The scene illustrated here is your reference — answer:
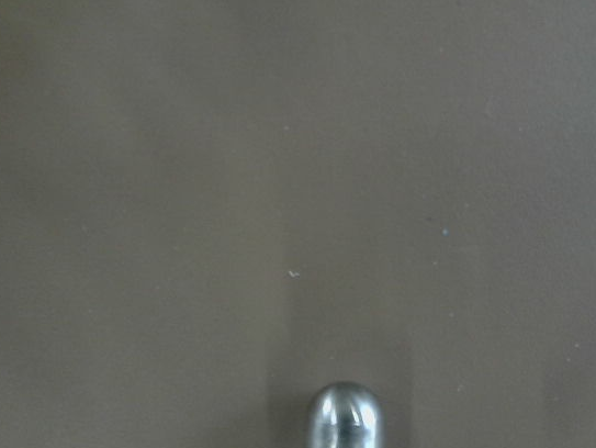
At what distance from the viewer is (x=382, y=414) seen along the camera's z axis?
164 millimetres

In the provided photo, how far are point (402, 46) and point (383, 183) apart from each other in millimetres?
44

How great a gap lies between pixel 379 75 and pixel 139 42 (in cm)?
7.8

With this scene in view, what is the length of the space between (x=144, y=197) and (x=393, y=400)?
10.4cm

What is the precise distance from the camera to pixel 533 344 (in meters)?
0.160

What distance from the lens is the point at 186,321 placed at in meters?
0.167

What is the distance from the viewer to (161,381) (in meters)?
0.168

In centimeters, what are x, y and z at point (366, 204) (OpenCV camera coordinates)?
(2.2, -0.6, 16.3)

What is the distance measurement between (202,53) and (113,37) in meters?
0.029

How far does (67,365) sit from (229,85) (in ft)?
0.345

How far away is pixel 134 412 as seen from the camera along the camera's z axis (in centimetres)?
16.8

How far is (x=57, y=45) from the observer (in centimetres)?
16.8

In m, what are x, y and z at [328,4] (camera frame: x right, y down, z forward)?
(0.010, -0.070, 0.162)

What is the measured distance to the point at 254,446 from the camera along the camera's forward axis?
166mm

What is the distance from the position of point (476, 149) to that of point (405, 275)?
0.046m

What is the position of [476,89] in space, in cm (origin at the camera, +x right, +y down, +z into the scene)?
(5.7, -4.3, 16.0)

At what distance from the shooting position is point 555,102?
158 millimetres

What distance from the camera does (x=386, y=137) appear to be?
162 mm
